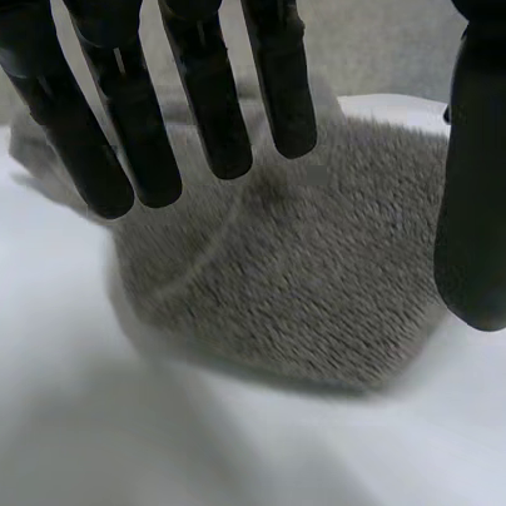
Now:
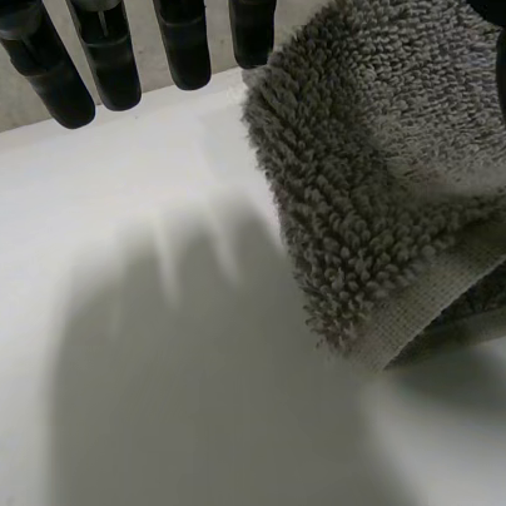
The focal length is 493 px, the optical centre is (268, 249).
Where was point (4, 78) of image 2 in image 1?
out of view
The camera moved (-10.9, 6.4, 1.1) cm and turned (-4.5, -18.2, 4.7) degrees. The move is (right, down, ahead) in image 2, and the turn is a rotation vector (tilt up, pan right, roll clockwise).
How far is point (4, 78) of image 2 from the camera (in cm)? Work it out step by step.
Same point in image 1: out of view, so can't triangulate
Depth ≈ 60.3 cm
